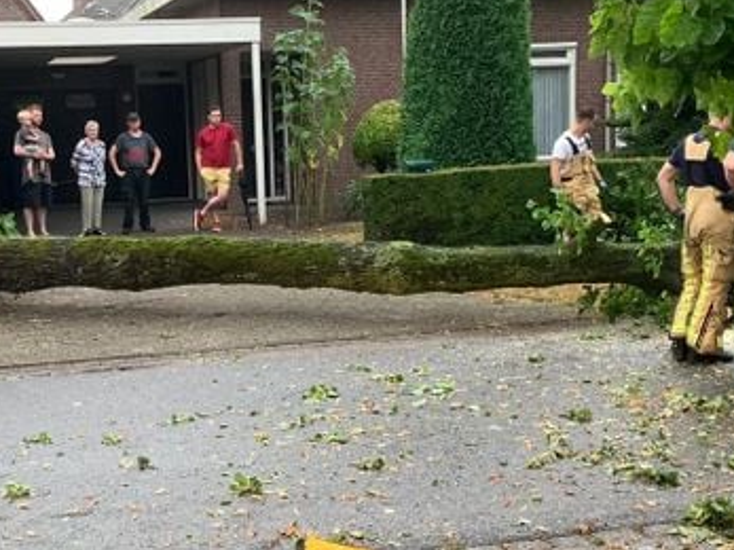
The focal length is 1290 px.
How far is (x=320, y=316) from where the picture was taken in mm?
11284

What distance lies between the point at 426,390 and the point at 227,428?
149 cm

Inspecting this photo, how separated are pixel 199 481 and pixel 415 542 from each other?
4.55 ft

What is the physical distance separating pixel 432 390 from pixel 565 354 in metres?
1.48

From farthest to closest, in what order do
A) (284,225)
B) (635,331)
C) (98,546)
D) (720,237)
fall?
(284,225)
(635,331)
(720,237)
(98,546)

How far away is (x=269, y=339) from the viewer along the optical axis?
33.9 feet

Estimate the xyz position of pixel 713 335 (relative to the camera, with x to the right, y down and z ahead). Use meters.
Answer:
(2.28, 0.40, 8.74)

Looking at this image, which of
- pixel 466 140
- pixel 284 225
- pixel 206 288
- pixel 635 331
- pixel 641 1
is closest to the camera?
pixel 641 1

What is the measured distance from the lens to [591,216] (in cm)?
1081

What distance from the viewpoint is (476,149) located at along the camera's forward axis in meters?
16.0

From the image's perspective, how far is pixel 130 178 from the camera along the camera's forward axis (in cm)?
1693

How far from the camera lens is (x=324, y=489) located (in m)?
6.07

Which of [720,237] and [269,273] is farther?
[269,273]

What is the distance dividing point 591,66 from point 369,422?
14822 mm

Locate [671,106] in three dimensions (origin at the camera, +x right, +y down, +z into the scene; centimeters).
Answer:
(104, -58, 458)

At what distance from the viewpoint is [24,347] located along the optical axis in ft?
33.0

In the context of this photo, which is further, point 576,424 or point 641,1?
point 576,424

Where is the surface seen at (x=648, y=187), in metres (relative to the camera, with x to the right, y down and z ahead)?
(2.56, -0.79, 12.09)

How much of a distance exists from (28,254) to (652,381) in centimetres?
573

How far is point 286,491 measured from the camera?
6.04 metres

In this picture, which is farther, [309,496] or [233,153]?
[233,153]

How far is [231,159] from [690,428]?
10.9 meters

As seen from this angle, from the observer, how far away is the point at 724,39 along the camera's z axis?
12.7ft
